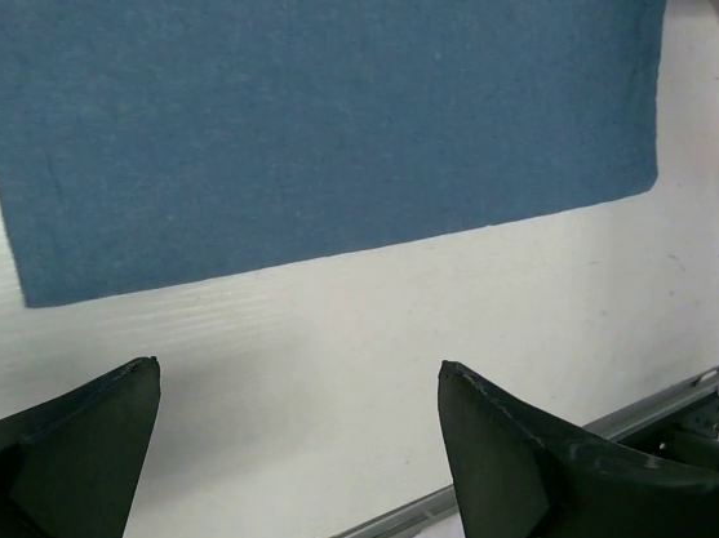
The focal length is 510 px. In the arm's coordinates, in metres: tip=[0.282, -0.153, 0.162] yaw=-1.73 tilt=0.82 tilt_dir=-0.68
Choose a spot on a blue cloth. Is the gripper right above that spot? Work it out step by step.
Blue cloth: pixel (176, 141)
Where the gripper would land: (178, 297)
Offset right in the image ≈ 0.001 m
Offset up in the image ≈ 0.083 m
Image right, in the arm's axes = (cos(yaw), sin(yaw)) = (cos(-1.73), sin(-1.73)) = (-0.159, -0.987)
Image up, in the arm's axes = (-sin(yaw), cos(yaw)) = (0.987, -0.159)
Move = offset right × image right + offset up × image up = 0.001 × (-0.159, -0.987) + 0.083 × (0.987, -0.159) = (0.082, -0.014) m
Target = tip + move = (0.282, -0.153) + (0.082, -0.014) = (0.364, -0.167) m
Length of the move = √(0.082² + (-0.014)²) = 0.083 m
Lined up (within 0.02 m)? 0.083 ≥ 0.02, so no
